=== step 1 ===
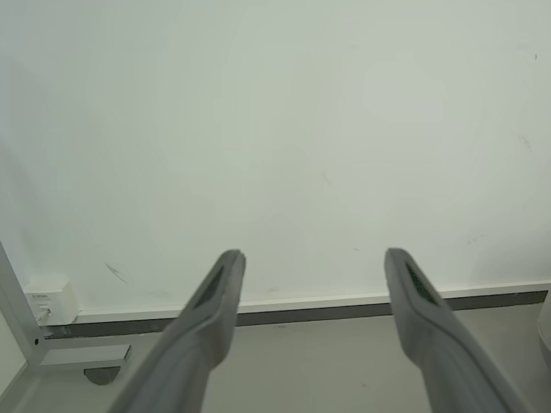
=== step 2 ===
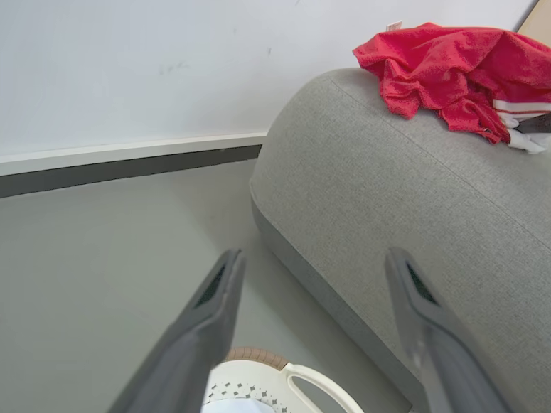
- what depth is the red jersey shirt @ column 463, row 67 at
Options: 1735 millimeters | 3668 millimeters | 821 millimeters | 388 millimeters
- 388 millimeters
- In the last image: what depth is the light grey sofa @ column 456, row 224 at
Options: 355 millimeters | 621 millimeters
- 355 millimeters
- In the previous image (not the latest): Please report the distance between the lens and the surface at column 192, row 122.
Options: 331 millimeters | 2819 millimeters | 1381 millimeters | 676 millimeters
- 676 millimeters
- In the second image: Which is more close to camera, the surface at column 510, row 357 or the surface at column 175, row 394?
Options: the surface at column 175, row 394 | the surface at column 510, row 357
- the surface at column 175, row 394
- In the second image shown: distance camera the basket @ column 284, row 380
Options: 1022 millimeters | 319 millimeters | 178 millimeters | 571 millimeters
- 319 millimeters
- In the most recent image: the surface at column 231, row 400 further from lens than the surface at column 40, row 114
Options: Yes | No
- No
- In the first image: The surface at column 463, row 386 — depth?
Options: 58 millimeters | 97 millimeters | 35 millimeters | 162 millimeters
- 58 millimeters
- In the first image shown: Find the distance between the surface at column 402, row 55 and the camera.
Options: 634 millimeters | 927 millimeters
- 634 millimeters
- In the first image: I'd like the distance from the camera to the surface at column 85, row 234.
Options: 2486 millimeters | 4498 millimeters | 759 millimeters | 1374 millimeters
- 759 millimeters
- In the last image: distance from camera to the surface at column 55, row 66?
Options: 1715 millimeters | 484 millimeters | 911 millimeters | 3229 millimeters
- 484 millimeters
